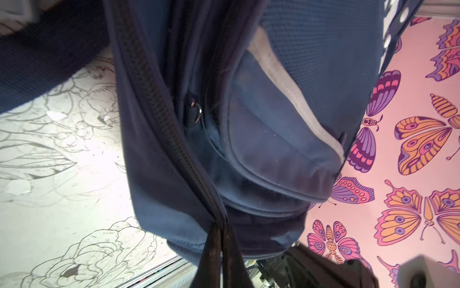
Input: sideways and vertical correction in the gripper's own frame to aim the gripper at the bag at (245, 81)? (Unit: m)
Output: Move the gripper 0.011m to the right and 0.078m up.
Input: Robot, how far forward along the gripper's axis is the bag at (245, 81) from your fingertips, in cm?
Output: 0.9cm more.
